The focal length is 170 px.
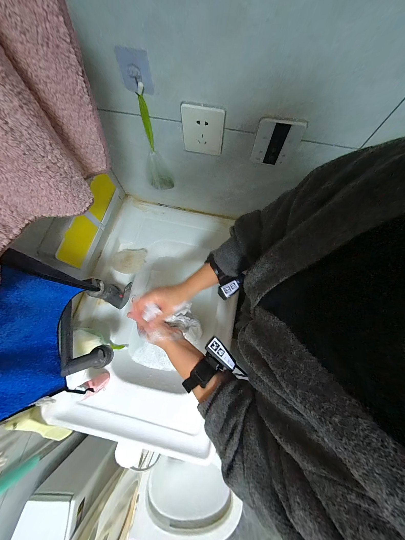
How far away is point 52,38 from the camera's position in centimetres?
15.8

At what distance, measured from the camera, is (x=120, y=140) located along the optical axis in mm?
452

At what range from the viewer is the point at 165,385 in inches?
20.60

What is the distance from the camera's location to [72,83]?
19.1cm

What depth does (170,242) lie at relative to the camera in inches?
25.46

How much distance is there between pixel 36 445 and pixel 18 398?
373mm

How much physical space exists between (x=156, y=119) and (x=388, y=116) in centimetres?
41.6

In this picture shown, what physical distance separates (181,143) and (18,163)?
0.339 meters

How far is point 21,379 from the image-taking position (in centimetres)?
27.6

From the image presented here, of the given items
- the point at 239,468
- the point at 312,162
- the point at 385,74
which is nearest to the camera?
the point at 239,468

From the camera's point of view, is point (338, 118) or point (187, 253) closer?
point (338, 118)

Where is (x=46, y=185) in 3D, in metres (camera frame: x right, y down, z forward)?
(-0.171, -0.092, 0.190)

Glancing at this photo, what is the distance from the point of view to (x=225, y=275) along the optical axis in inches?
15.30

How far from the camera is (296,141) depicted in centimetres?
35.0

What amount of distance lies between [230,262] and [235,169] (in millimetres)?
254

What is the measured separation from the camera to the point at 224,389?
0.294 meters

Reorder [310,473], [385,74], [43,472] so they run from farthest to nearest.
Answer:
1. [43,472]
2. [385,74]
3. [310,473]

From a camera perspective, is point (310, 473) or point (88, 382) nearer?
point (310, 473)

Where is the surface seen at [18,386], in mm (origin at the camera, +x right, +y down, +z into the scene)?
(-286, 181, 270)

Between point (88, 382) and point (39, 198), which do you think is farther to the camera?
point (88, 382)

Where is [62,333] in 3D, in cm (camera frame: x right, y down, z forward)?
(-29.1, 13.3, 36.2)

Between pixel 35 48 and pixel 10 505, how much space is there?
3.087ft

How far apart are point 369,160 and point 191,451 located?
2.164ft
